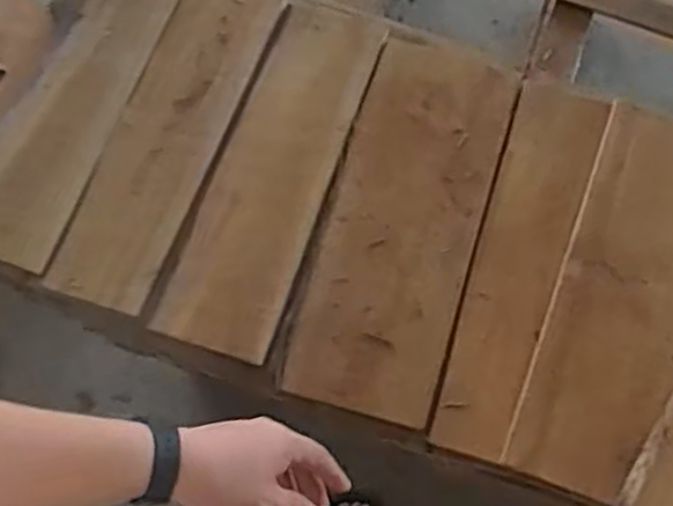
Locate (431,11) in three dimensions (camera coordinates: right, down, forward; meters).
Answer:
(0.210, -0.532, 1.746)

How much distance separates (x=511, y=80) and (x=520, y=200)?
0.18m

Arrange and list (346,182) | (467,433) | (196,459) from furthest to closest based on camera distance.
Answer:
(346,182), (467,433), (196,459)

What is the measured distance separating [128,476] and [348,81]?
0.70 meters

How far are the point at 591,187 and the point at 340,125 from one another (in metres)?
0.34

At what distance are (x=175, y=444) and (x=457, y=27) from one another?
1425 millimetres

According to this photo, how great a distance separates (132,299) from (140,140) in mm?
227

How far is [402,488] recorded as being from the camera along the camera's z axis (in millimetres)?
1386

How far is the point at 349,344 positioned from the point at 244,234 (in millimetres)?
199

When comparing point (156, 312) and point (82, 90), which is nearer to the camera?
point (156, 312)

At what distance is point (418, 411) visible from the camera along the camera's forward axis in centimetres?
93.3

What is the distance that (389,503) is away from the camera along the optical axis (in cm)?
138.6

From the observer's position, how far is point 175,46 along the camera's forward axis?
1129 millimetres

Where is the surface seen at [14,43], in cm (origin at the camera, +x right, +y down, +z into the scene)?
(-66.3, -43.1, 166.7)

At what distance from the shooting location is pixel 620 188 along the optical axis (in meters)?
1.02

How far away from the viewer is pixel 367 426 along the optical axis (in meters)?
0.96

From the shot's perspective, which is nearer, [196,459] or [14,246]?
[196,459]

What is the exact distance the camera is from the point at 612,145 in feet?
3.41

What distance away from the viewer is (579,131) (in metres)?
1.05

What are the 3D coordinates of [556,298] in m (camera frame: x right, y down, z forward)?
(0.272, 0.056, 0.971)

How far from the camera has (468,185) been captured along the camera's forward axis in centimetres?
102.1

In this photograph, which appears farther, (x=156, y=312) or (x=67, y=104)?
(x=67, y=104)

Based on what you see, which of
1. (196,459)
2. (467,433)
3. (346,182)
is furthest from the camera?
(346,182)
